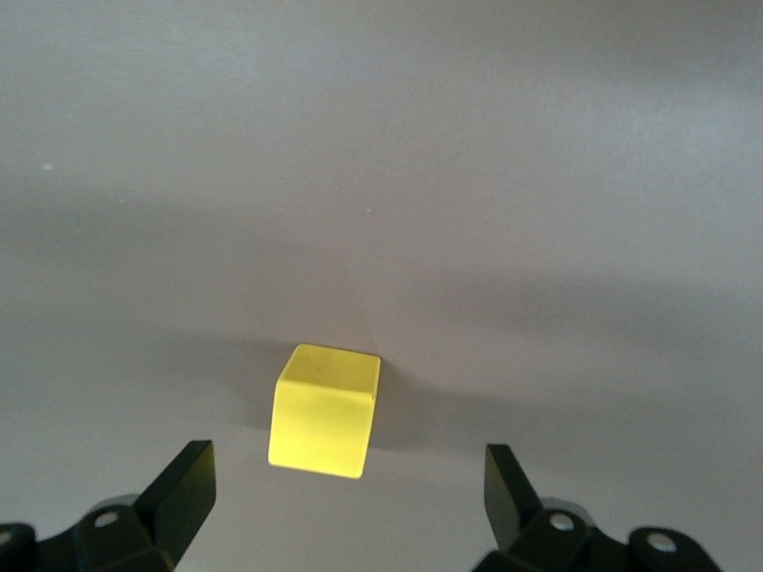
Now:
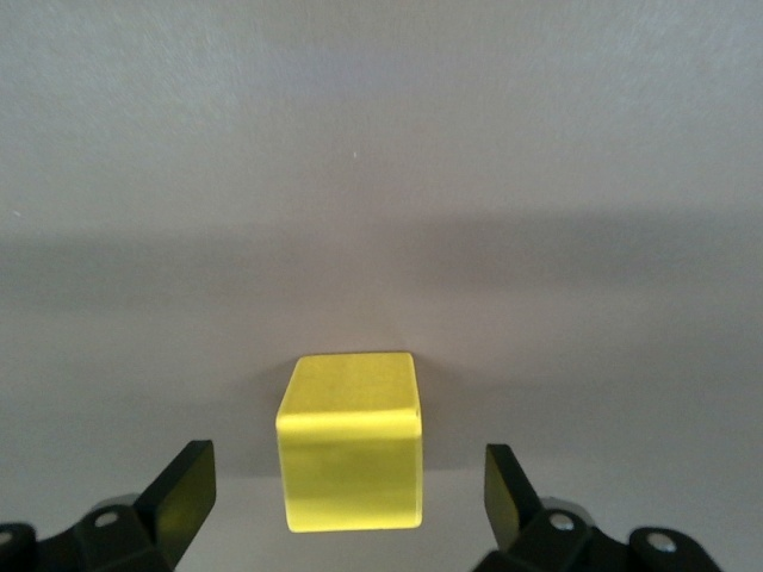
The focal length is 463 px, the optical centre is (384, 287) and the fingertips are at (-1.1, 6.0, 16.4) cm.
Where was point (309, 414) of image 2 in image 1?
[300, 383]
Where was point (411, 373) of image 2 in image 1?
[376, 371]
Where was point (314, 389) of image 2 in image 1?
[306, 367]
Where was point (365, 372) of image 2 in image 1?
[344, 363]
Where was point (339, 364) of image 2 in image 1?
[326, 354]
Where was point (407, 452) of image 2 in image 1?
[361, 423]
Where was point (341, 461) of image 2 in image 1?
[315, 419]
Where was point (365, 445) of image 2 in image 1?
[334, 412]
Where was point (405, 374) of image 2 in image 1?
[372, 371]
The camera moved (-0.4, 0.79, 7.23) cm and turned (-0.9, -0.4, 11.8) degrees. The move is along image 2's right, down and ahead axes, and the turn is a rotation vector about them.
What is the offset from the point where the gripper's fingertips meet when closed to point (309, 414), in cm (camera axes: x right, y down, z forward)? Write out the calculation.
Same point in image 1: (300, 383)
Lens distortion: small
Without the rotation = (300, 383) rotated by (0.9, 0.4, -11.8) degrees = (324, 390)
Disparity in y = 390 - 414 = -24 px
Pixels from centre = 390 - 287 = 103 px
Depth = (focal length · move down - pixels from centre · move ahead) / disparity = (463 · 0.79 - 103 · 7.23) / (-24) = (365.77 - 744.69) / (-24) = -378.92 / (-24) = 15.8 cm
Right of the camera = (x - centre x) · depth / focal length = (309 - 384) · 15.8 / 463 = -2.6 cm
Down from the camera = (y - centre y) · depth / focal length = (414 - 287) · 15.8 / 463 = 4.3 cm
Offset = (right, down, depth) - fingertips = (-2.6, 4.3, 15.8) - (-1.1, 6.0, 16.4) = (-1.5, -1.7, -0.6) cm
Between the fingers? maybe
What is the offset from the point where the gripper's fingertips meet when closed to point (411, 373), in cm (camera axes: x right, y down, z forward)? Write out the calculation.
Same point in image 1: (376, 371)
Lens distortion: small
Without the rotation = (376, 371) rotated by (0.9, 0.4, -11.8) degrees = (396, 363)
Disparity in x = 396 - 411 = -15 px
Pixels from centre = 396 - 384 = 12 px
Depth = (focal length · move right - pixels from centre · move ahead) / disparity = (463 · (-0.4) - 12 · 7.23) / (-15) = (-185.2 - 86.76) / (-15) = -271.96 / (-15) = 18.1 cm
Right of the camera = (x - centre x) · depth / focal length = (411 - 384) · 18.1 / 463 = 1.1 cm
Down from the camera = (y - centre y) · depth / focal length = (373 - 287) · 18.1 / 463 = 3.4 cm
Offset = (right, down, depth) - fingertips = (1.1, 3.4, 18.1) - (-1.1, 6.0, 16.4) = (2.2, -2.6, 1.7) cm
Between the fingers? no
